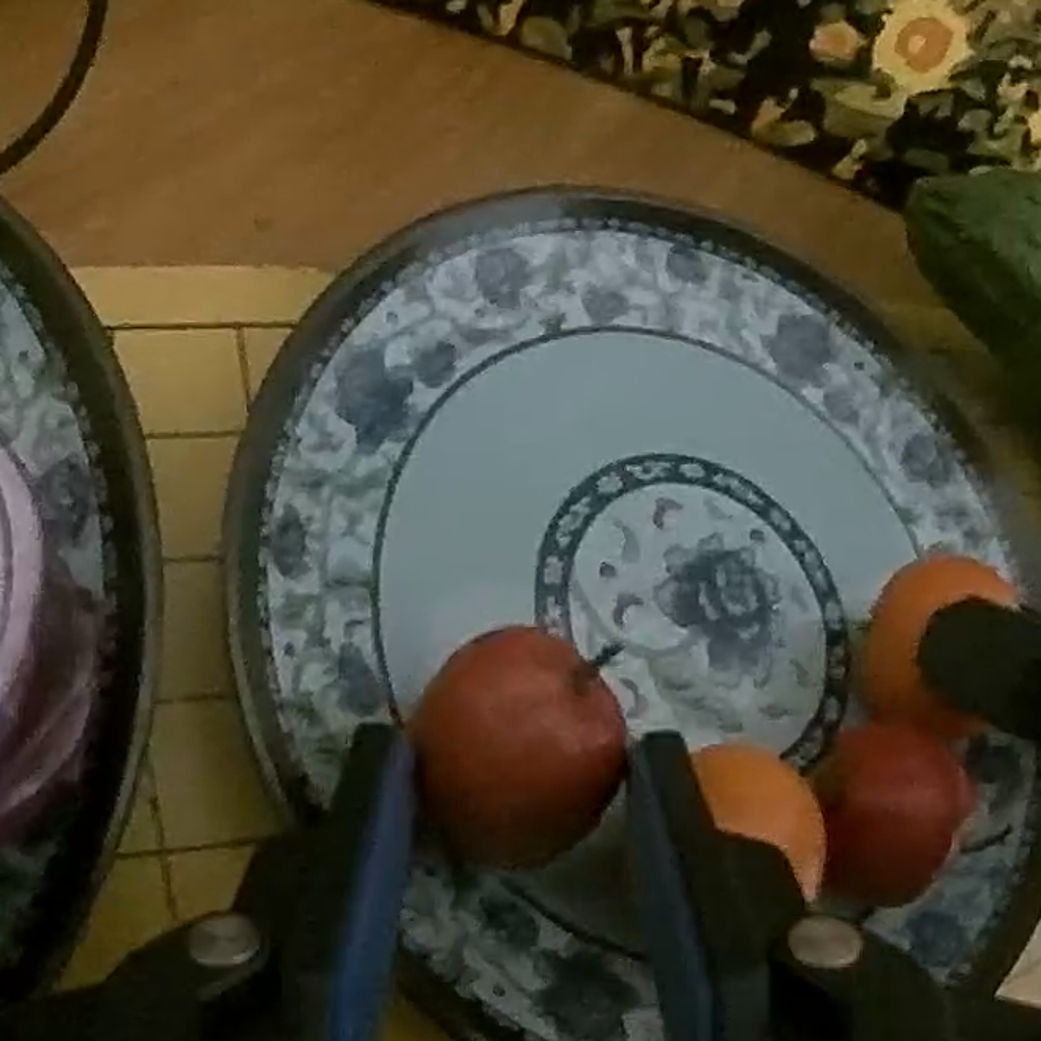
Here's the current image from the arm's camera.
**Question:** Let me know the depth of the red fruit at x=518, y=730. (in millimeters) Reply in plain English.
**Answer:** From the lens, the red fruit at x=518, y=730 is about 118 mm away.

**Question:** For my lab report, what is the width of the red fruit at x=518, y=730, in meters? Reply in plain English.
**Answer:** The width of the red fruit at x=518, y=730 is 0.028 m.

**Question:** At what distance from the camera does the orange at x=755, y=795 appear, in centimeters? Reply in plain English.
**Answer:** The orange at x=755, y=795 sits 13.1 cm from the camera.

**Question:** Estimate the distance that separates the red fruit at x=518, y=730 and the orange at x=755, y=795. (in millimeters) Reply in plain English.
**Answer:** The distance of the red fruit at x=518, y=730 from the orange at x=755, y=795 is about 39 mm.

